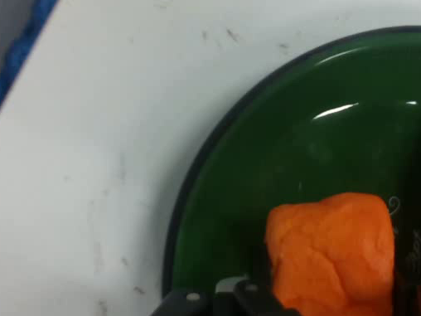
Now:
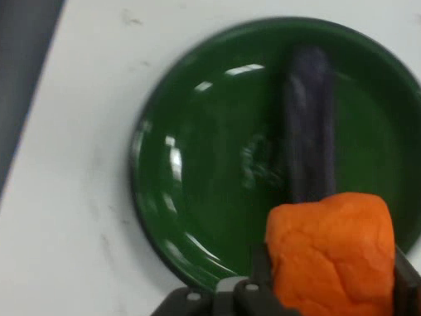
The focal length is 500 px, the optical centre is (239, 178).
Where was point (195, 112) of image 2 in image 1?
[295, 148]
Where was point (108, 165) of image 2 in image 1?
[138, 190]
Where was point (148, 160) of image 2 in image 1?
[205, 212]
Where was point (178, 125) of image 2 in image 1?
[263, 163]
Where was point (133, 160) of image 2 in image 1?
[181, 209]
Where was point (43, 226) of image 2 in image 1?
[15, 258]
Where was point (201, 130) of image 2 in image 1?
[295, 179]
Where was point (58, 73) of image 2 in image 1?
[94, 12]
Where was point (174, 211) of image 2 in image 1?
hidden
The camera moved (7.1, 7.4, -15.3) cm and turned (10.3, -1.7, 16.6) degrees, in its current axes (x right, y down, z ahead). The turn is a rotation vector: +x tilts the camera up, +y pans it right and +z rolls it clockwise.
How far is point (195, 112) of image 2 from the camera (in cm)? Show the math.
Same point in image 1: (295, 148)
Lens distortion: small
With the camera's turn undone = (295, 148) rotated by (-10.3, 1.7, -16.6) degrees = (312, 220)
Shift in x = 312 - 195 = 117 px
Pixels from centre = 312 - 239 = 73 px
Depth = (focal length · move right - pixels from centre · move ahead) / shift = (500 · 7.1 - 73 · (-15.3)) / 117 = (3550 - (-1116.9)) / 117 = 4666.9 / 117 = 39.9 cm
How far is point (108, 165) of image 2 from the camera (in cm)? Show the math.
Same point in image 1: (138, 190)
Lens distortion: small
With the camera's turn undone = (138, 190) rotated by (-10.3, 1.7, -16.6) degrees = (172, 307)
Shift in y = 307 - 165 = 142 px
Pixels from centre = 307 - 178 = 129 px
Depth = (focal length · move down - pixels from centre · move ahead) / shift = (500 · 7.4 - 129 · (-15.3)) / 142 = (3700 - (-1973.7)) / 142 = 5673.7 / 142 = 40.0 cm
